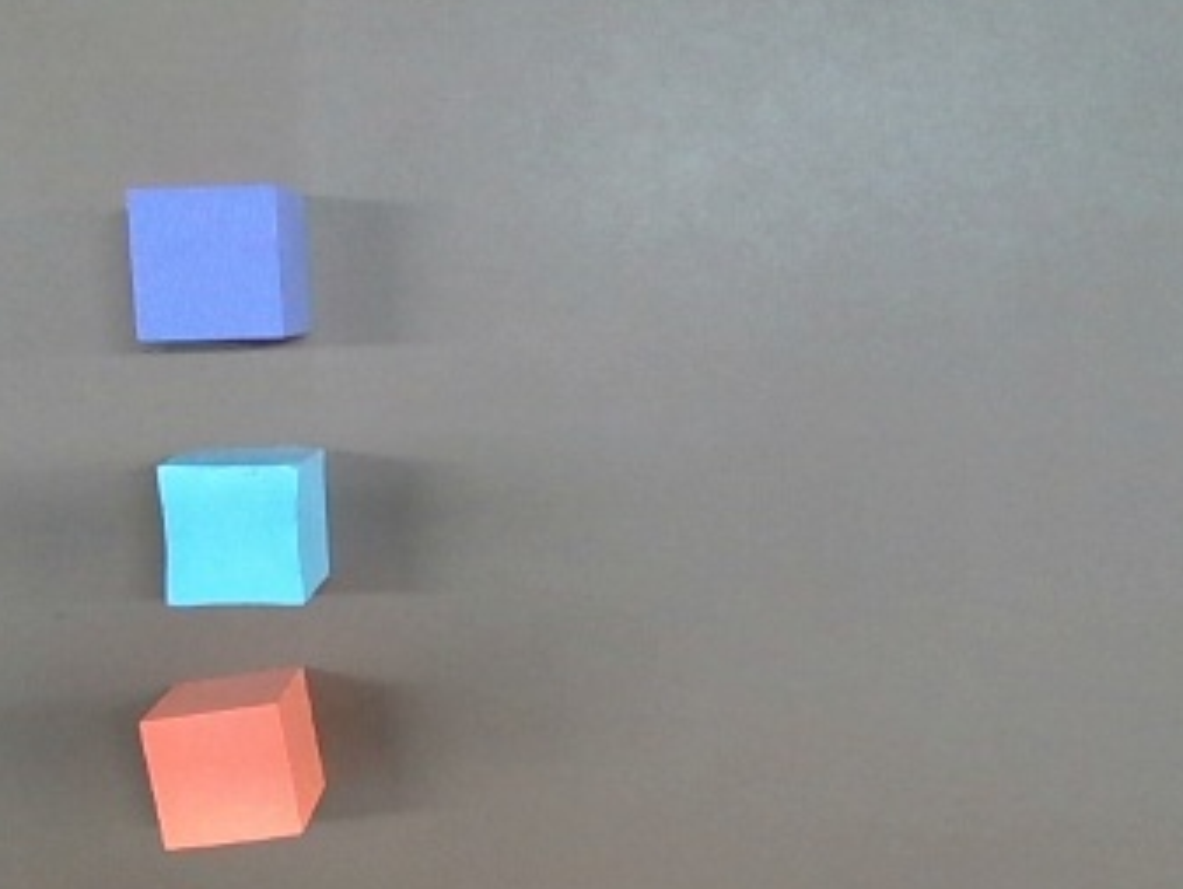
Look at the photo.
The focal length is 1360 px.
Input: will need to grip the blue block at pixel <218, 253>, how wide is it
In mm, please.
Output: 72 mm
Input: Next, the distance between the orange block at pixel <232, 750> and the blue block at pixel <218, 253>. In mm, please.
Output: 207 mm
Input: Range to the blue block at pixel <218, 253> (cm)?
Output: 52.8 cm
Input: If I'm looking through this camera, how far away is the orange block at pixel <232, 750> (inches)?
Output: 22.8 in
